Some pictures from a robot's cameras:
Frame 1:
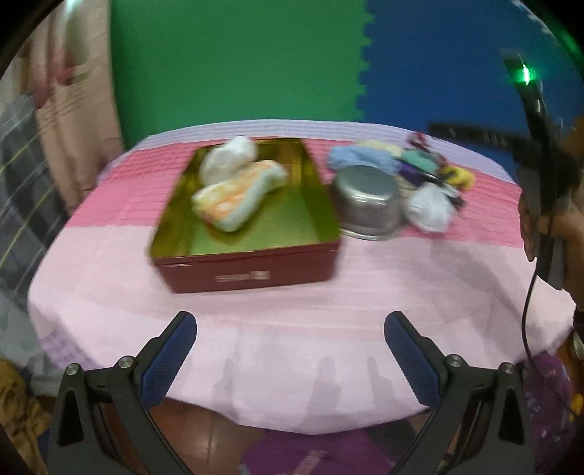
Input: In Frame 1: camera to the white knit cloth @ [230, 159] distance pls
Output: The depth is 11.1 inches.
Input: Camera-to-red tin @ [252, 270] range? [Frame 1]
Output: It's 7.7 inches away.
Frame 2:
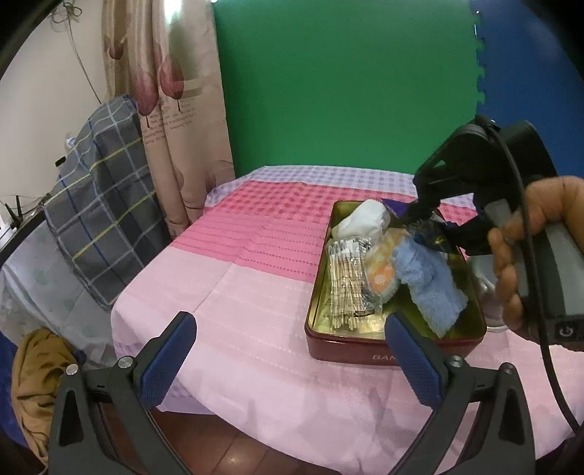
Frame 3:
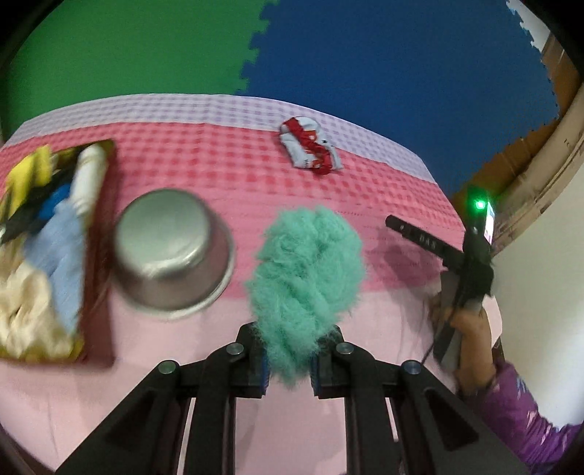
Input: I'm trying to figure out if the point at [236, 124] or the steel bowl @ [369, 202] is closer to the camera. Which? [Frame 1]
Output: The steel bowl @ [369, 202] sits closer.
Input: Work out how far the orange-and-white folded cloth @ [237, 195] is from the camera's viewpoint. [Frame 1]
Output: It's roughly 10.3 inches from the lens.
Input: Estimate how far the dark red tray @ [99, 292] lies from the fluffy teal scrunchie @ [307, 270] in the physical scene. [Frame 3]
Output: I get 6.3 inches.
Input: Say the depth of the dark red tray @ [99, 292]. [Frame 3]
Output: It's about 4.9 inches away.
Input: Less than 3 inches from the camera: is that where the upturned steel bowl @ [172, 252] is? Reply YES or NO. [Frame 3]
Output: NO
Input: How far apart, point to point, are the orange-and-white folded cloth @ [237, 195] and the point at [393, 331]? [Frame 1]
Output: ~8.9 inches
